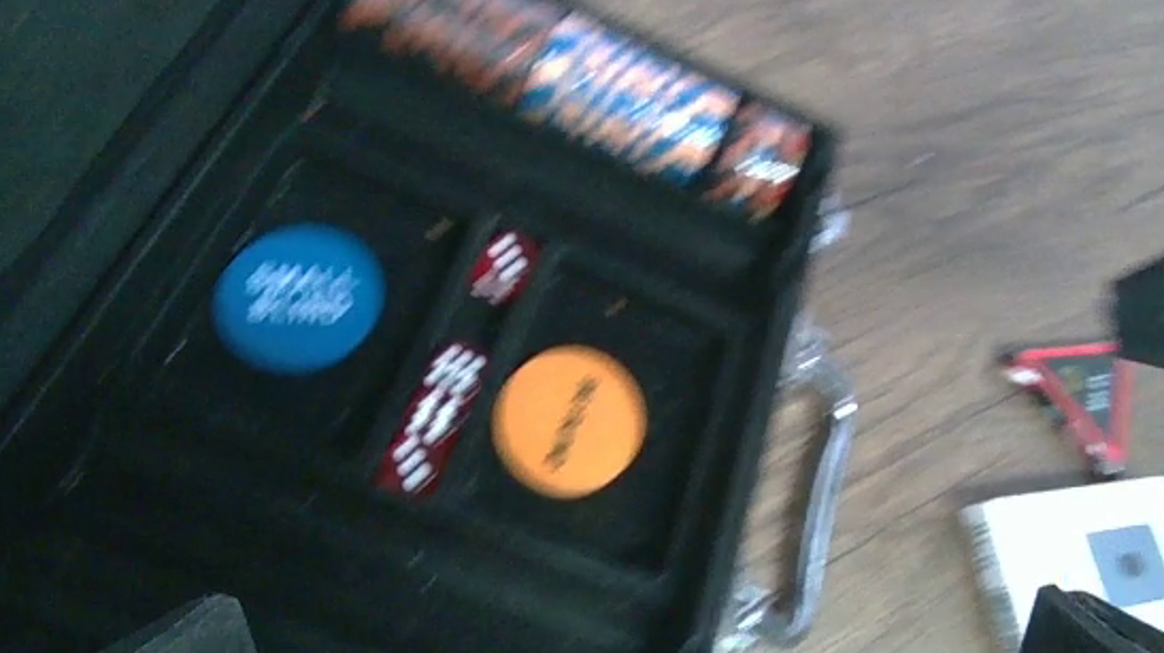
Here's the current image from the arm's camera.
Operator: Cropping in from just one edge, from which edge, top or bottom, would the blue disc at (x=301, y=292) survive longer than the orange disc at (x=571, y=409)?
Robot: bottom
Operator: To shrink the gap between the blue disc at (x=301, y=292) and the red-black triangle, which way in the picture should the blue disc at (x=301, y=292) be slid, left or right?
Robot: right
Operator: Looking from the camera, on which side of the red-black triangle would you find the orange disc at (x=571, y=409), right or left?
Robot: left
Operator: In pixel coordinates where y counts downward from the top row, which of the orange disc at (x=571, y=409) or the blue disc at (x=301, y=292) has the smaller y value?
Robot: the blue disc
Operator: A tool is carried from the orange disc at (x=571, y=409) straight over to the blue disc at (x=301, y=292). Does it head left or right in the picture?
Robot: left
